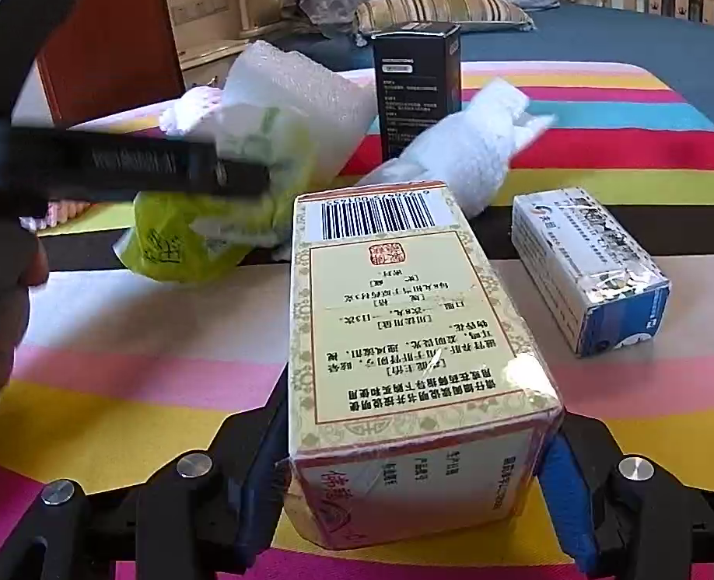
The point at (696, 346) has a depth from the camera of 0.141 m.
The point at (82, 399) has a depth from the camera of 0.176 m.
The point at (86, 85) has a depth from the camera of 0.743 m.
